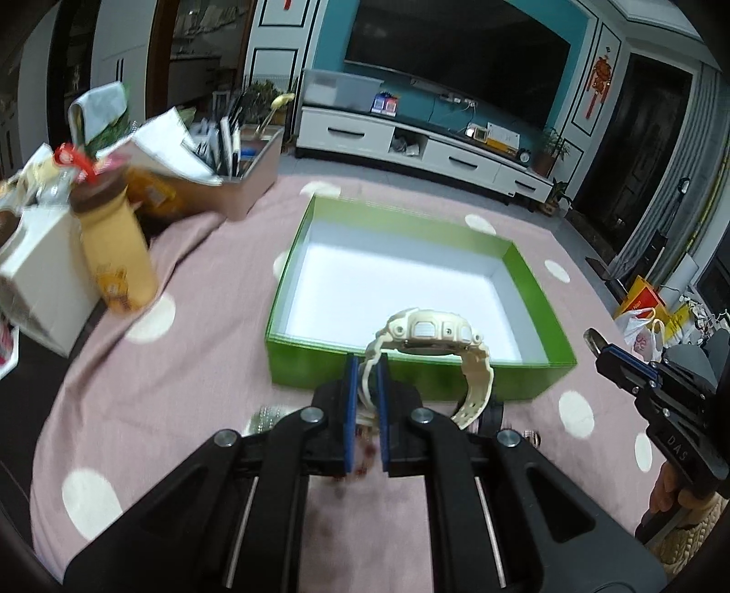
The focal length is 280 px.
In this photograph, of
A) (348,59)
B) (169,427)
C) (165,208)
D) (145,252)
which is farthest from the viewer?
(348,59)

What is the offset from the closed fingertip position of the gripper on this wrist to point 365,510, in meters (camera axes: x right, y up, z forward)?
(0.001, -0.127, 0.028)

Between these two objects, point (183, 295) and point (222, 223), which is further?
point (222, 223)

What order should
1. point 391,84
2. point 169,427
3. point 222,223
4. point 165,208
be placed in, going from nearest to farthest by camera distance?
point 169,427 → point 165,208 → point 222,223 → point 391,84

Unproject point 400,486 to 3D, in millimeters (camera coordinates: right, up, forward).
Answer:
(27, -152, 177)

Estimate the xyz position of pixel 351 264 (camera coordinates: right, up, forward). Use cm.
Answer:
(-1.6, 3.0, 34.7)

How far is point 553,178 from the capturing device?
2.020 meters

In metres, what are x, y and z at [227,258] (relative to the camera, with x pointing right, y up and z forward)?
(-0.165, 0.037, 0.309)

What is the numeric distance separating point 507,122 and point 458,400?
7.783 feet

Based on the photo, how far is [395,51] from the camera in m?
1.389

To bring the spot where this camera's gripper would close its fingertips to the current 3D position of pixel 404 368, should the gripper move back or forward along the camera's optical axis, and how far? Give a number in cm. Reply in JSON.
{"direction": "forward", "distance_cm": 5.7}

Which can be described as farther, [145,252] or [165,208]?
[165,208]

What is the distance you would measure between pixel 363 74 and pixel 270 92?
665mm

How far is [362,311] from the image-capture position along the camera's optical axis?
29.7 centimetres

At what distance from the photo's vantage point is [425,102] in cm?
171.6

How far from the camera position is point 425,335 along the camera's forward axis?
0.114 meters

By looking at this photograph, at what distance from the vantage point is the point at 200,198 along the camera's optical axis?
0.322 metres

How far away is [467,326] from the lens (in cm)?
11.9

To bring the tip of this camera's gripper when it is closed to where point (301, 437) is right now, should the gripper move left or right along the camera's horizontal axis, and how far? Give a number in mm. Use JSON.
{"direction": "left", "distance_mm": 17}

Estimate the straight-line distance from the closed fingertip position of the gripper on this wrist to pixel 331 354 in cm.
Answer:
5.0

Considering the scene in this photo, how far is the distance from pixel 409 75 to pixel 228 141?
1815 mm

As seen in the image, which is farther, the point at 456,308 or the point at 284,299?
the point at 456,308

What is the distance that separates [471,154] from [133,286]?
6.657 feet

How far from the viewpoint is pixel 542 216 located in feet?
7.039

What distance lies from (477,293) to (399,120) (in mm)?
1671

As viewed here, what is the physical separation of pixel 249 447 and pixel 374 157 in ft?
6.230

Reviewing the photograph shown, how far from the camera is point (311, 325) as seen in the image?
269 mm
